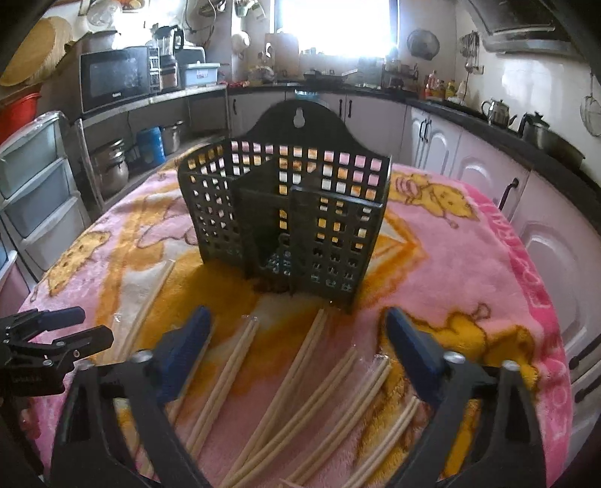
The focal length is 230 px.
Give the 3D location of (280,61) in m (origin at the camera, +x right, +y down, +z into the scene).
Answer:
(-0.159, -1.628, 1.527)

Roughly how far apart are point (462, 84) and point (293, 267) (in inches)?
74.51

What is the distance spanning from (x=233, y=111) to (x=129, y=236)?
1538mm

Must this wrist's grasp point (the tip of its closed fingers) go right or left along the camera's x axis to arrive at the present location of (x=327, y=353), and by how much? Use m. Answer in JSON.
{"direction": "right", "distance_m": 0.022}

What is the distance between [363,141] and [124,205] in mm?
1494

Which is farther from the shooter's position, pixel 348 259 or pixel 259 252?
pixel 259 252

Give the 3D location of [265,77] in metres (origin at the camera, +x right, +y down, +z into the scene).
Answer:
(-0.281, -1.433, 1.550)

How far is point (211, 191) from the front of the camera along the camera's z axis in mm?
184

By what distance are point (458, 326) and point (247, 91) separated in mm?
1737

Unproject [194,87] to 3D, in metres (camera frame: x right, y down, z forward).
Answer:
(-0.648, -0.994, 1.071)

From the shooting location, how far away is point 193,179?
0.628 feet

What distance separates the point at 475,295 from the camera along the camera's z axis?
0.206m

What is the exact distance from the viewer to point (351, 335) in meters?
0.182

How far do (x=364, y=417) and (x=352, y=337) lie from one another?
71 mm

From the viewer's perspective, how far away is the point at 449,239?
28.4cm

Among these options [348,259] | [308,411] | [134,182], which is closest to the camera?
[308,411]

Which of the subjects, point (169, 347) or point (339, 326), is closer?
point (169, 347)

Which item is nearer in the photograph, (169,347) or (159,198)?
(169,347)

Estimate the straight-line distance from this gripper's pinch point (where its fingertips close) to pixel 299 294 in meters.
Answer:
0.086

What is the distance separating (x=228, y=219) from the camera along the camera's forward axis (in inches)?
7.75

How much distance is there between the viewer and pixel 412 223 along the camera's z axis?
31.3 centimetres

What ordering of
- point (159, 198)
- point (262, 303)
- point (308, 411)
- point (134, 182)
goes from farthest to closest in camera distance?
point (134, 182)
point (159, 198)
point (262, 303)
point (308, 411)

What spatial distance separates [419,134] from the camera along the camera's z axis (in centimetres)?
98.5

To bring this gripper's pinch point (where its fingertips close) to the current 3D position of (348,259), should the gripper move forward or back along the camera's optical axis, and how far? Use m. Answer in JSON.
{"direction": "forward", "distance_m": 0.045}

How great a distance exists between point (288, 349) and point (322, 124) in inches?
7.66

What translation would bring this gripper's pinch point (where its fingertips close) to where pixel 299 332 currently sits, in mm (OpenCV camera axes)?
(0, 35, 56)

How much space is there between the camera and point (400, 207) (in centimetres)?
34.8
